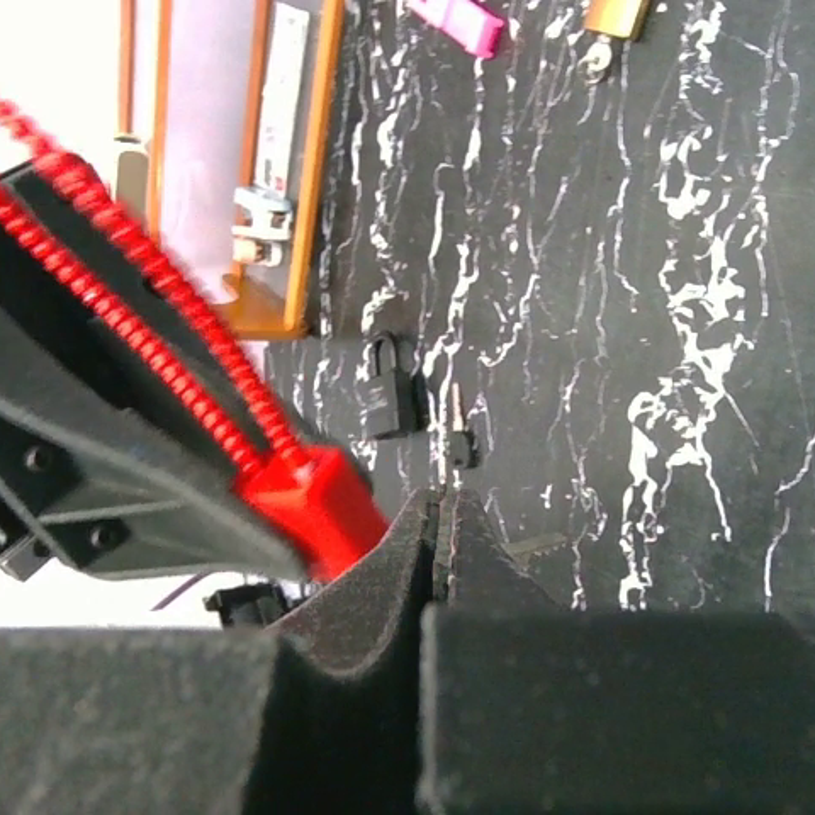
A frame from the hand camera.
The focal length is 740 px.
measured depth of the small black padlock: 58 cm
sideways alignment to the small black padlock: left: 6 cm
